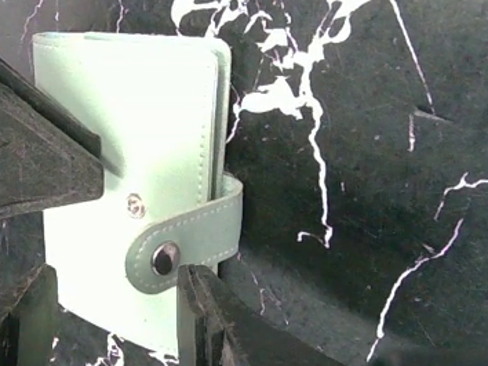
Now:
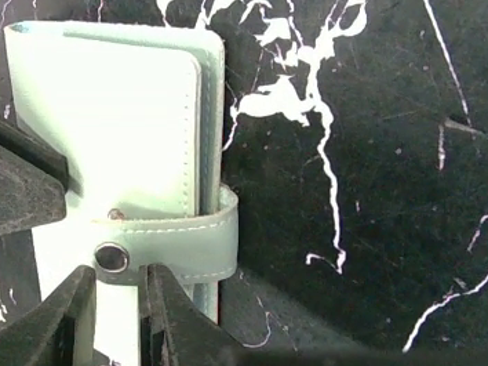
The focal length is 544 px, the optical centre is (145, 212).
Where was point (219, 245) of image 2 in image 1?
[226, 227]
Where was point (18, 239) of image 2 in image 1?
[22, 237]
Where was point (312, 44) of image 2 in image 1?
[305, 50]
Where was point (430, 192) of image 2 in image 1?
[403, 171]
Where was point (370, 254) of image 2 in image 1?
[353, 229]
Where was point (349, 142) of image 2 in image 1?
[336, 132]
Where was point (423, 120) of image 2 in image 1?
[397, 111]
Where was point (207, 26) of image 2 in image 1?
[216, 36]
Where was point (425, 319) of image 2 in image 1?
[400, 283]
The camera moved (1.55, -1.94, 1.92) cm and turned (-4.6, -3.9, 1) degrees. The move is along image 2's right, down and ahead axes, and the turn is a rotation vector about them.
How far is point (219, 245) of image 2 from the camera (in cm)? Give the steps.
Same point in image 1: (226, 227)
Lens distortion: small
With the camera's turn undone = (226, 227) rotated by (4.6, 3.9, -1) degrees = (264, 181)
Disparity in y = 181 - 245 = -64 px
Pixels from centre = 181 - 212 = -31 px
Depth = (focal length * move down - pixels from centre * move ahead) / disparity = (544 * (-1.94) - (-31) * 1.92) / (-64) = (-1055.36 - (-59.52)) / (-64) = -995.84 / (-64) = 15.6 cm
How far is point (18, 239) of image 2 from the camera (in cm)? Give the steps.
Same point in image 1: (22, 237)
Lens distortion: small
With the camera's turn undone = (22, 237) rotated by (4.6, 3.9, -1) degrees = (61, 195)
Disparity in y = 195 - 239 = -44 px
Pixels from centre = 195 - 212 = -17 px
Depth = (focal length * move down - pixels from centre * move ahead) / disparity = (544 * (-1.94) - (-17) * 1.92) / (-44) = (-1055.36 - (-32.64)) / (-44) = -1022.72 / (-44) = 23.2 cm
